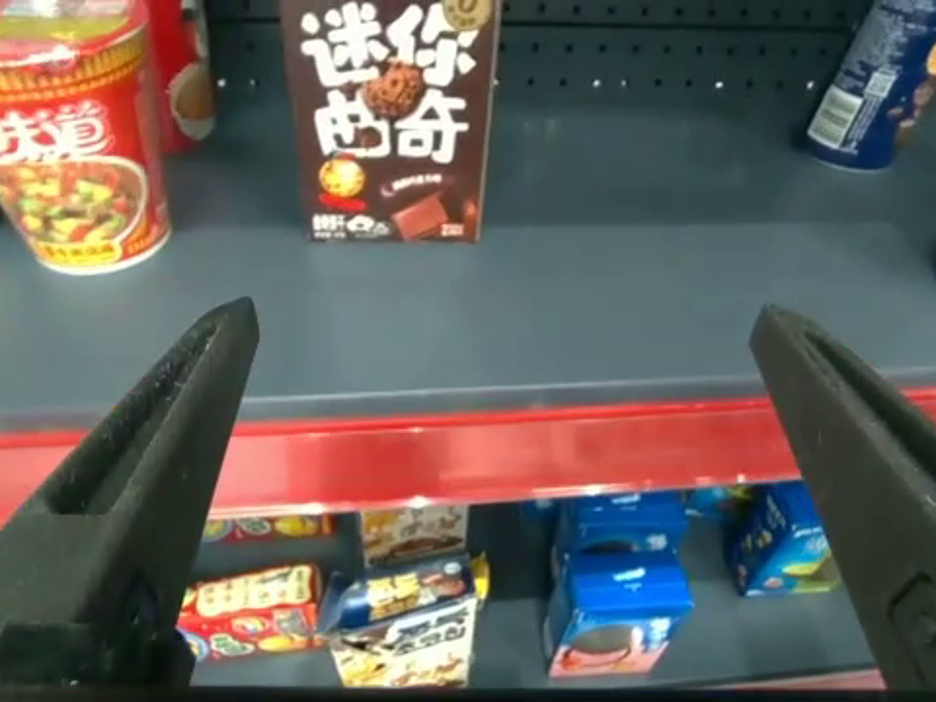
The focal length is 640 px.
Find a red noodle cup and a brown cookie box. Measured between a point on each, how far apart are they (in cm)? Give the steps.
Red noodle cup: pixel (28, 67), depth: about 22.8 cm
Brown cookie box: pixel (390, 59), depth: about 26.2 cm
Gap in the image plane: about 13.0 cm
Depth gap = 26.2 - 22.8 = 3.4 cm
Distance = sqrt(gap in the image plane^2 + depth gap^2) = sqrt(13.0^2 + 3.4^2) = 13.4 cm
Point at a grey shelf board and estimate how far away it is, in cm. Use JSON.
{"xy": [669, 223], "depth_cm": 34.5}
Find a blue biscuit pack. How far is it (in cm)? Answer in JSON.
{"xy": [621, 603], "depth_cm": 49.7}
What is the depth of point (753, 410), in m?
0.260
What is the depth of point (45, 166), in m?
0.256
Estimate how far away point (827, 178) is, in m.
0.408
